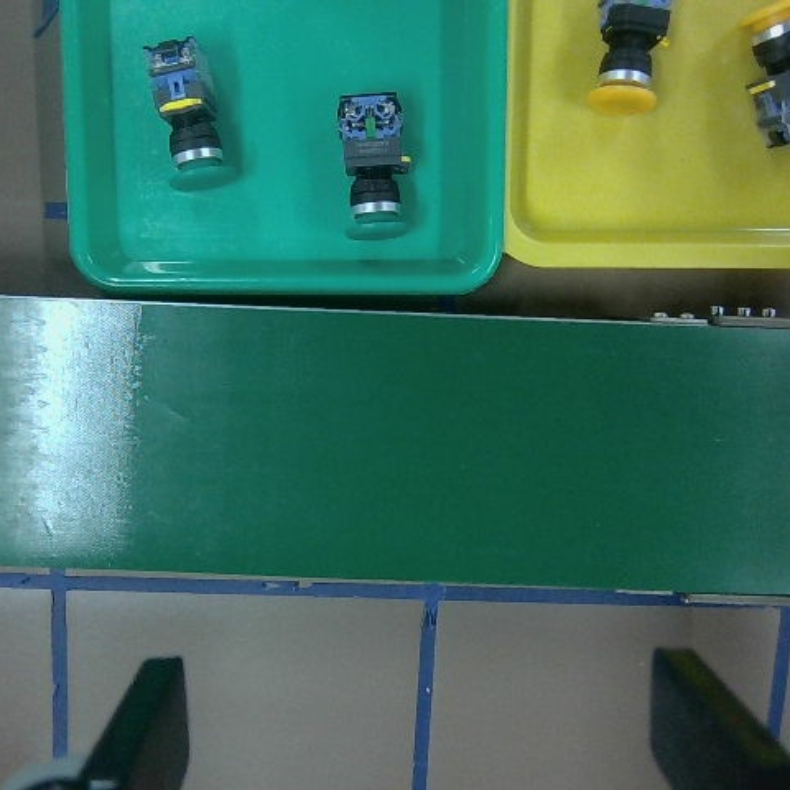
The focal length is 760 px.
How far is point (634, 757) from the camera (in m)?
0.520
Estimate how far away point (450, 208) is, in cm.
46.6
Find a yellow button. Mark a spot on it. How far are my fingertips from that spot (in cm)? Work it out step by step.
Where the fingertips would meet: at (415, 675), depth ~ 16.0 cm
Yellow button: at (611, 99), depth ~ 44.1 cm
Ahead = object depth - fingertip depth = 44.1 - 16.0 = 28.1 cm
Right of the fingertips ~ 13.3 cm
Down from the fingertips ~ -22.9 cm
Distance = sqrt(ahead**2 + right**2 + down**2) = sqrt(28.1**2 + 13.3**2 + (-22.9)**2) = 38.6 cm
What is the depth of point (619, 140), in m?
0.467
